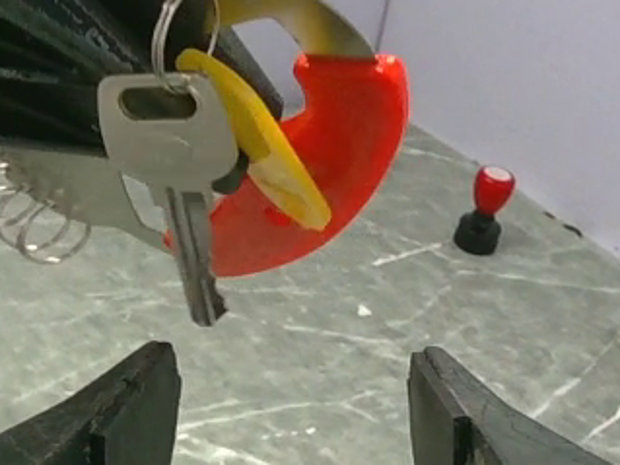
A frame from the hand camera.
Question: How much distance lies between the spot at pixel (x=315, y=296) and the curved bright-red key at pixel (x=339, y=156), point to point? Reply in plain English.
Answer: The distance is about 46.4 centimetres.

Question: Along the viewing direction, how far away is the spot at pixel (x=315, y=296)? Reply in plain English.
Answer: Roughly 61.0 centimetres.

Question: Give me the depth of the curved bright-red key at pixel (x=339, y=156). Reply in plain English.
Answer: I'd estimate 15.1 centimetres.

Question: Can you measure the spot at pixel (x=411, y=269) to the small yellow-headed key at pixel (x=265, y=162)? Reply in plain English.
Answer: Just about 52.5 centimetres.

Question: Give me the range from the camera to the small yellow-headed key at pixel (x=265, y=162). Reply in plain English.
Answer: Close to 14.3 centimetres.

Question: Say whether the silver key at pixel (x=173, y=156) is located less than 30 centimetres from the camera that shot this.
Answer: Yes.

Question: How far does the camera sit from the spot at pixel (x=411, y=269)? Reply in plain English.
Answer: Estimated at 65.7 centimetres.

